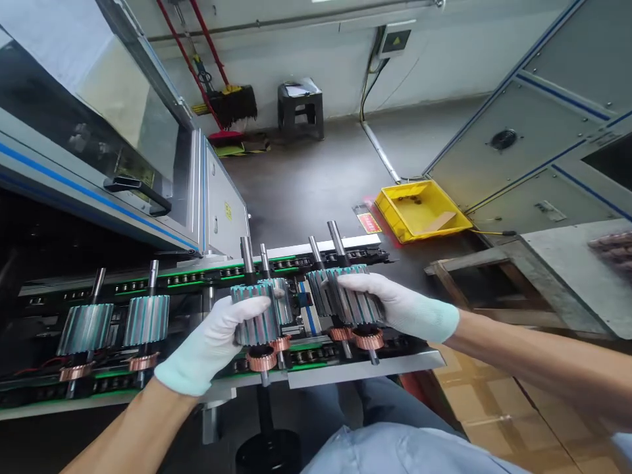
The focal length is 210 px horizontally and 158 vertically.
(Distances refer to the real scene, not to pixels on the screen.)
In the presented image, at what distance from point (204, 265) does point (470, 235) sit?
173.7 cm

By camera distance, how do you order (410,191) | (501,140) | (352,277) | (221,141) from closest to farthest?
(352,277) < (501,140) < (410,191) < (221,141)

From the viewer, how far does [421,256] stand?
1400 millimetres

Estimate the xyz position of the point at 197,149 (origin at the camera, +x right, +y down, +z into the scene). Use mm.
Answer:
(-403, -394, 651)

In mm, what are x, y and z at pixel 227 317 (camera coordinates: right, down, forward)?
(-93, 111, 205)

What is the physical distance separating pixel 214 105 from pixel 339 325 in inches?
79.19

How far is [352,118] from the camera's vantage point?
1935 millimetres

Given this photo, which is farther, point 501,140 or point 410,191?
point 410,191

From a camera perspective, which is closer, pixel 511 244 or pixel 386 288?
pixel 386 288

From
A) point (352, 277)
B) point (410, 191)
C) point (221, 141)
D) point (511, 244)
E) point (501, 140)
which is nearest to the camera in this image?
point (352, 277)

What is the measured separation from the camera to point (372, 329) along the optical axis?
26.6 centimetres

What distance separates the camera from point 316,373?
30.9cm

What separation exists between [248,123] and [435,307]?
2219mm

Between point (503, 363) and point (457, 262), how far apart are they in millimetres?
973

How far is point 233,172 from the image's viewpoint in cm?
182.2

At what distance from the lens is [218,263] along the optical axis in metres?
0.414

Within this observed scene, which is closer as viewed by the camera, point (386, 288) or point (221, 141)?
point (386, 288)

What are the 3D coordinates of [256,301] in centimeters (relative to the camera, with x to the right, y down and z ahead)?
(-6.4, 9.1, 21.3)

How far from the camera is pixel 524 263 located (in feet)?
2.624

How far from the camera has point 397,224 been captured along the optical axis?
1.400 metres

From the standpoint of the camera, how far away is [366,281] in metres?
0.231

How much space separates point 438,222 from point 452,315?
1329 millimetres

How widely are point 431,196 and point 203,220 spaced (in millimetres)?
1410
